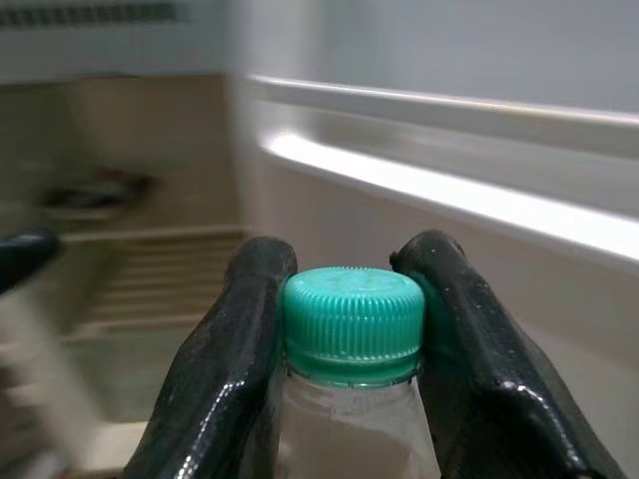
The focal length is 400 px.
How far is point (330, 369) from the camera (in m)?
0.071
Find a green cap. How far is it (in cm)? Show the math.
Pixel: (353, 318)
Opposite edges: (286, 327), (422, 327)
Apparent span = 422 - 286 = 136 px
Real span: about 2.5 cm
Distance = focal length * real span / apparent span = 400 * 2.5 / 136 = 7.4 cm
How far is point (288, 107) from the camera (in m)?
0.254
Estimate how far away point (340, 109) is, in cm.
23.0
